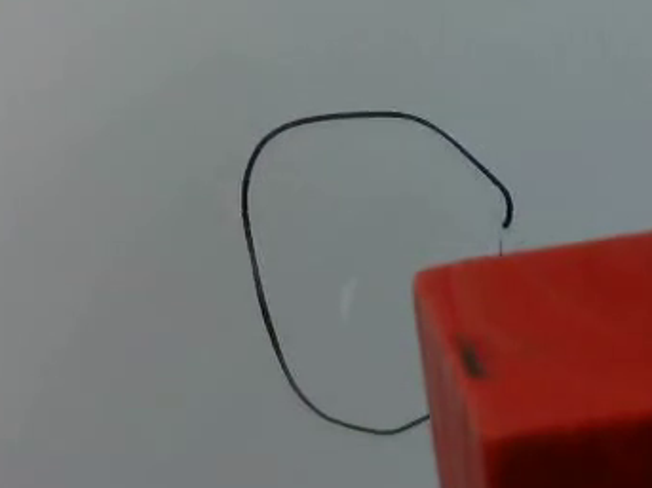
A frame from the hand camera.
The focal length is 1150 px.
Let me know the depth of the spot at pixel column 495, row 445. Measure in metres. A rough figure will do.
About 0.09 m.
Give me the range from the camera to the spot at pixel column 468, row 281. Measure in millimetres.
Looks like 110 mm.
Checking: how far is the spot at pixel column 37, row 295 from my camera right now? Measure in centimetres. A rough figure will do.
About 37 cm from the camera.
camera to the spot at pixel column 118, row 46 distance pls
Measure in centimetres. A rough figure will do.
39 cm, roughly.
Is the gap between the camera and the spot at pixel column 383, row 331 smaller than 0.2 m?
no
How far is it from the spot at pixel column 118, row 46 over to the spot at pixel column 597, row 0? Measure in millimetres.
About 169 mm apart.
